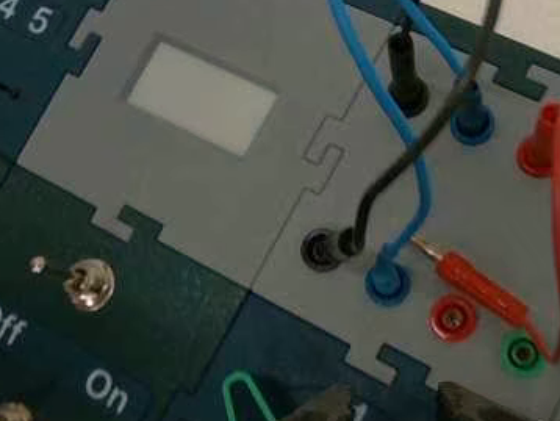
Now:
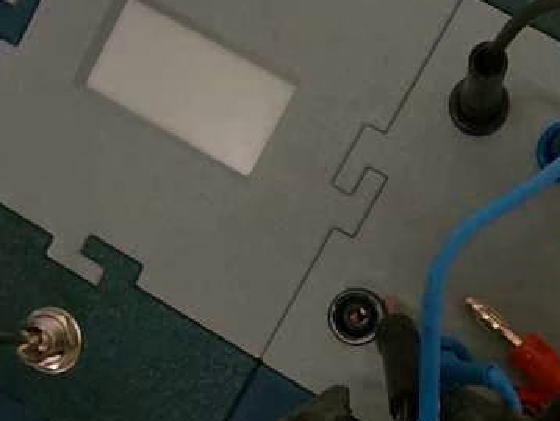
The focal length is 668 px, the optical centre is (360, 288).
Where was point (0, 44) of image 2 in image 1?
[67, 76]
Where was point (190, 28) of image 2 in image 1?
[203, 59]
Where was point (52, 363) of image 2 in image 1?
[91, 300]
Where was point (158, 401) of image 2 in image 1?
[171, 326]
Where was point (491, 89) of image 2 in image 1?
[407, 71]
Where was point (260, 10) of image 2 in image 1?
[253, 44]
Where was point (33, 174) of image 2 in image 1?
[85, 164]
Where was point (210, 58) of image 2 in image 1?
[217, 78]
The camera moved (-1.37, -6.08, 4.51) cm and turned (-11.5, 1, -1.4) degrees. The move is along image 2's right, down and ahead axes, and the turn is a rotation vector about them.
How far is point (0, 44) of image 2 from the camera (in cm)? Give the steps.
In image 1: (67, 76)
Lens distortion: small
Corrected for the turn = (67, 76) rotated by (11.5, -1, 1.4) degrees = (33, -95)
Shift in y = -95 - 44 = -139 px
Pixels from centre = -95 - 288 = -383 px
Depth = (focal length * move down - pixels from centre * move ahead) / shift = (668 * (-6.08) - (-383) * 4.51) / (-139) = (-4061.44 - (-1727.33)) / (-139) = -2334.11 / (-139) = 16.8 cm
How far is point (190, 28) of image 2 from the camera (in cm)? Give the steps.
In image 1: (203, 59)
Lens distortion: small
Corrected for the turn = (203, 59) rotated by (11.5, -1, 1.4) degrees = (183, -110)
Shift in y = -110 - 28 = -138 px
Pixels from centre = -110 - 288 = -398 px
Depth = (focal length * move down - pixels from centre * move ahead) / shift = (668 * (-6.08) - (-398) * 4.51) / (-138) = (-4061.44 - (-1794.98)) / (-138) = -2266.46 / (-138) = 16.4 cm
